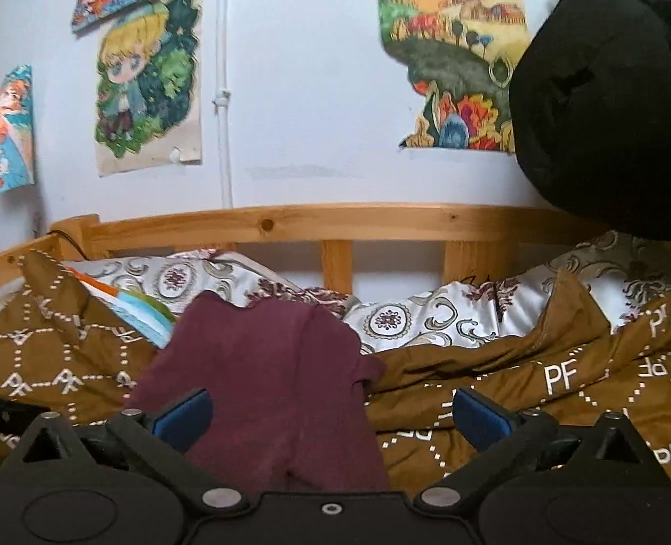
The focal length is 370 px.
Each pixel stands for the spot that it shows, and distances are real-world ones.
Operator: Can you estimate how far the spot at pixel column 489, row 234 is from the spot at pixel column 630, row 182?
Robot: About 28.6 cm.
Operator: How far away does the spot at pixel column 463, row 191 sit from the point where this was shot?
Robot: The camera is 59.3 cm from the spot at pixel column 463, row 191.
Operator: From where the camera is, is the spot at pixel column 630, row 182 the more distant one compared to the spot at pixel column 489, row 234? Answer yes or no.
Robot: no
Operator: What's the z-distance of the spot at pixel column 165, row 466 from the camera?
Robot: About 6.0 cm.
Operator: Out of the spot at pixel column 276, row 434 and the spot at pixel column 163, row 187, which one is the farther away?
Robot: The spot at pixel column 163, row 187, I'd say.
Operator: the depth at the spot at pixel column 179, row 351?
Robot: About 33.4 cm from the camera.
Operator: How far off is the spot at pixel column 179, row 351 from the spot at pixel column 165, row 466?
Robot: approx 30.0 cm
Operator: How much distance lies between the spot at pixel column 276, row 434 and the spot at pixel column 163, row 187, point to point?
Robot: 57.5 cm
